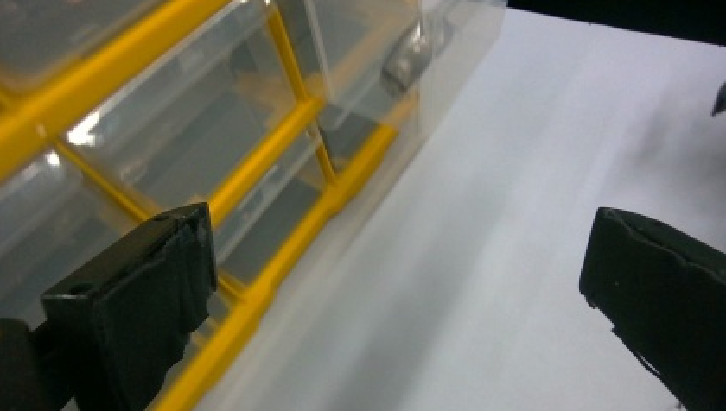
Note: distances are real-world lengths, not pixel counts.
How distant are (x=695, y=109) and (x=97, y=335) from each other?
0.48 meters

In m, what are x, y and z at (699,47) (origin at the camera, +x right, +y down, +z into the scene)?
(0.358, -0.168, 0.397)

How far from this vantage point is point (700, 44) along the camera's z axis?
39.8 centimetres

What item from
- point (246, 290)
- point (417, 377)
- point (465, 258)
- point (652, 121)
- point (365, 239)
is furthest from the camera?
point (652, 121)

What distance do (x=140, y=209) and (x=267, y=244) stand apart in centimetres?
11.3

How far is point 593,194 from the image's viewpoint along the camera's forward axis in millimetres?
320

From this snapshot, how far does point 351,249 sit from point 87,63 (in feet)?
0.73

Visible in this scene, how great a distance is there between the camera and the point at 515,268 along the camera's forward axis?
0.29m

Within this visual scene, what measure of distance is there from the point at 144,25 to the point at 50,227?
9.1 centimetres

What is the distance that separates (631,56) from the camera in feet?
1.32

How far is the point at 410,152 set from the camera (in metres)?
0.37

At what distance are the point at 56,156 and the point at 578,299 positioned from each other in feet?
1.04

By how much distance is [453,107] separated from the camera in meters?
0.40

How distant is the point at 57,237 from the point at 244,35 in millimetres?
123

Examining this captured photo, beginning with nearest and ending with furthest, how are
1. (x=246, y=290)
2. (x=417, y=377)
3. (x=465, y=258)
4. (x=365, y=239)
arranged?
(x=417, y=377), (x=246, y=290), (x=465, y=258), (x=365, y=239)

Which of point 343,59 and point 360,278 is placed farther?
point 360,278

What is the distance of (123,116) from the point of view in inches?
5.86

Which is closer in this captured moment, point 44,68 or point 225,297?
point 44,68

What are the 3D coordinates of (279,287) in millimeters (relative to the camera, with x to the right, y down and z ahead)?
(-69, 68, 310)

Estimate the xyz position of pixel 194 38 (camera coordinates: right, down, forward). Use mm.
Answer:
(-74, -74, 165)

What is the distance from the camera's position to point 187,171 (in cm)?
19.8

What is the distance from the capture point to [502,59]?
0.43 metres

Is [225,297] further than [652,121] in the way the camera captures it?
No
